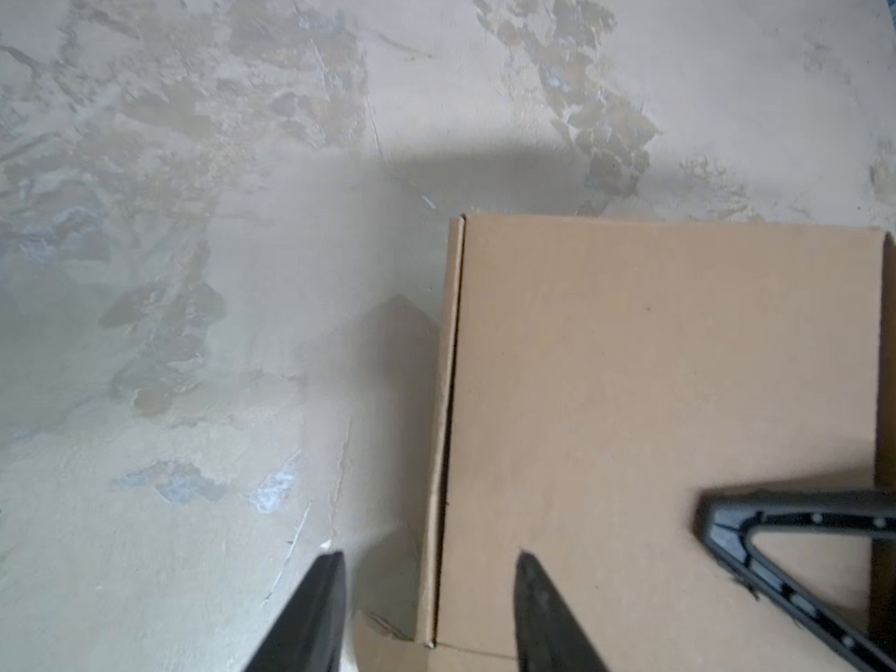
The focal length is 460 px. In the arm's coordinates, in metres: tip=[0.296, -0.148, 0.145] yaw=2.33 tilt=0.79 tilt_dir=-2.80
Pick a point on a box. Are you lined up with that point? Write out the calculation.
Box: at (660, 363)
Going straight down, the gripper lands at: (313, 503)
Gap right in the picture ≈ 0.103 m
Gap up in the picture ≈ 0.051 m
Picture right, in the arm's axes = (cos(yaw), sin(yaw)) = (cos(2.33), sin(2.33)) = (-0.688, 0.725)
Picture up, in the arm's axes = (-sin(yaw), cos(yaw)) = (-0.725, -0.688)
Move = gap right × picture right + gap up × picture up = 0.103 × (-0.688, 0.725) + 0.051 × (-0.725, -0.688) = (-0.108, 0.040) m
Goal = tip + move = (0.296, -0.148) + (-0.108, 0.040) = (0.188, -0.108) m
Distance to move = √((-0.108)² + 0.040²) = 0.115 m
Lined up (within 0.02 m)? 0.115 ≥ 0.02, so no
